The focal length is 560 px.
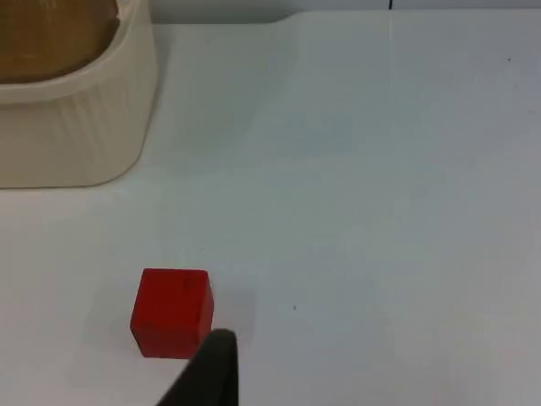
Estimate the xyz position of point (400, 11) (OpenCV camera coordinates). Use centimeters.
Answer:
(17.1, -25.4, 75.7)

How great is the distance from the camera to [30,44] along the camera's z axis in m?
0.437

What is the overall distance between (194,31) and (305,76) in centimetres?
18.0

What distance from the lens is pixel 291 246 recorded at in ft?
1.620

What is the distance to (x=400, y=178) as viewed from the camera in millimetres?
546

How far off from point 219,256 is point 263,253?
0.127ft

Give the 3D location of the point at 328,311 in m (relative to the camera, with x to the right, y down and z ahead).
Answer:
(0.046, 0.087, 0.447)

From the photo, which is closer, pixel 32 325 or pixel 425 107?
pixel 32 325

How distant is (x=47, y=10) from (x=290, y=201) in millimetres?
259

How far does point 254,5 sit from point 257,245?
1.339ft

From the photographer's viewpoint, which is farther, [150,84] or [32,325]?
[150,84]

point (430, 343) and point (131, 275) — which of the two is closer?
point (430, 343)

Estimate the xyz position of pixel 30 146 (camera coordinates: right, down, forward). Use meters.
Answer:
(-0.215, -0.051, 0.503)

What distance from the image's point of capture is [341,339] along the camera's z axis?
43.0cm

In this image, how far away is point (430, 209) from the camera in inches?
20.34

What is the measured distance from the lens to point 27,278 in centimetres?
48.3

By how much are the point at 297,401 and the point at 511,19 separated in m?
0.577

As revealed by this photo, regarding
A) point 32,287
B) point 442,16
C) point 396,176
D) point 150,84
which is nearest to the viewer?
point 32,287

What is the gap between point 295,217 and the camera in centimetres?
51.7

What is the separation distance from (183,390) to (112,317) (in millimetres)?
387

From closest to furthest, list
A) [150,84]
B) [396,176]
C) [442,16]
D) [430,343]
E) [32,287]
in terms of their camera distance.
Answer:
[430,343] → [32,287] → [396,176] → [150,84] → [442,16]

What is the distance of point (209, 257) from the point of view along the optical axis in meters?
0.489

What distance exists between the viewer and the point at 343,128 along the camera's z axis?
60.0 cm
